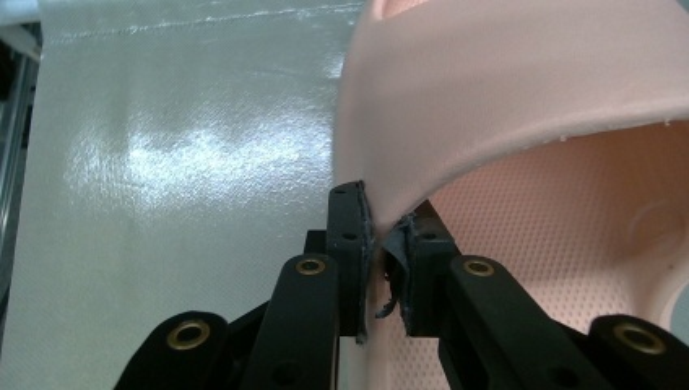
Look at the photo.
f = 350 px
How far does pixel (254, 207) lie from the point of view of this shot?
15.5 cm.

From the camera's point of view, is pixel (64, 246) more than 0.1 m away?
Yep.

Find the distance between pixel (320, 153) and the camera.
16.1 cm.

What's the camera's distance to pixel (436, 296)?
It's 8.0 cm away.

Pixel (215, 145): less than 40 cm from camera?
Yep.

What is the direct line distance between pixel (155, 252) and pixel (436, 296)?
Estimated: 12.5 cm.

